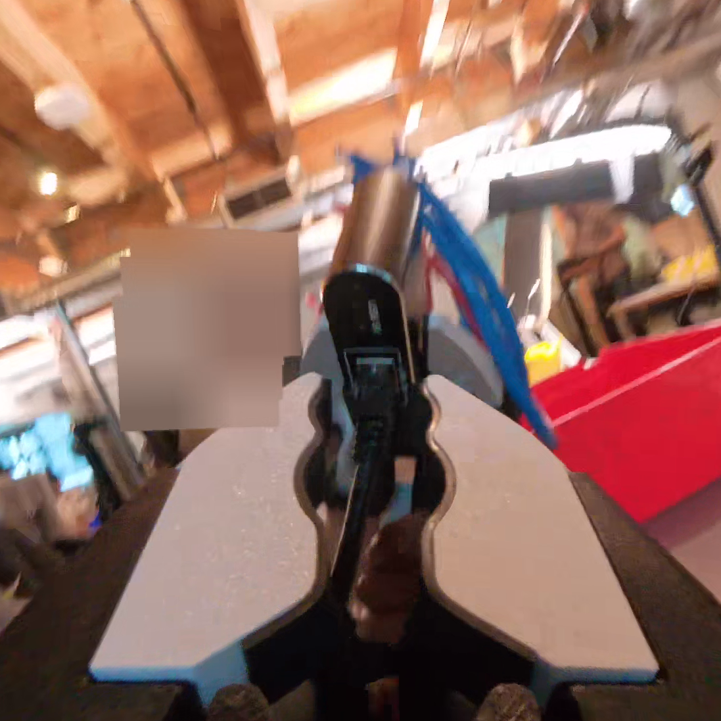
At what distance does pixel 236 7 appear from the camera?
3.676 meters

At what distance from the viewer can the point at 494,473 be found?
0.091 m

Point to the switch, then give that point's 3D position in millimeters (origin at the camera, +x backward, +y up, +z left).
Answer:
[370,323], at (-144, 9, -3)

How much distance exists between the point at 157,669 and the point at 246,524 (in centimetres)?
2.5

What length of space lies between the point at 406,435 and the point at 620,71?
5.865 meters

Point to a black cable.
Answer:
(363, 473)

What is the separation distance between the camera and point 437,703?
210mm

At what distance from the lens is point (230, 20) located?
3.754m

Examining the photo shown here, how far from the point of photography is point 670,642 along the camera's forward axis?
6.2cm

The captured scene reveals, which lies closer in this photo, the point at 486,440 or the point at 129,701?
the point at 129,701

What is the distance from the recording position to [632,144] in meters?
0.819

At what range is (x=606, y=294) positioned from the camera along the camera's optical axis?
14.192 feet

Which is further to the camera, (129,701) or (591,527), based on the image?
(591,527)

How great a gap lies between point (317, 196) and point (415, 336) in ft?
16.985

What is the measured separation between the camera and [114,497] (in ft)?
2.606

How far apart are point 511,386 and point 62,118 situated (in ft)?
12.359

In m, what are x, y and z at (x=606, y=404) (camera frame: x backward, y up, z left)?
(-0.370, -0.034, -0.176)

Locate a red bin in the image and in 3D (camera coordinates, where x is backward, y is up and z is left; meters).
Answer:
(687, 405), at (-0.391, -0.036, -0.248)

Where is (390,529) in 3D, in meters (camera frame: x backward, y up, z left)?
(-0.215, -0.072, -0.013)
